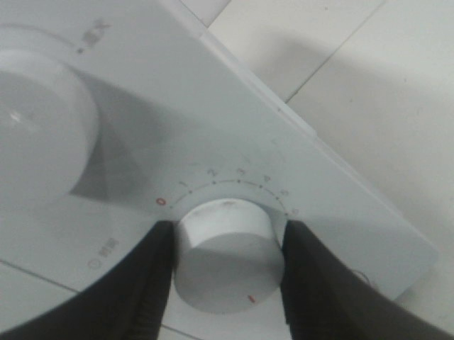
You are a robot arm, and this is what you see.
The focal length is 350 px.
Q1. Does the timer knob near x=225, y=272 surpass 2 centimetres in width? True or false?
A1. true

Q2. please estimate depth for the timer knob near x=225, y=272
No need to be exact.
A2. The camera sees the timer knob near x=225, y=272 at a depth of 11 centimetres.

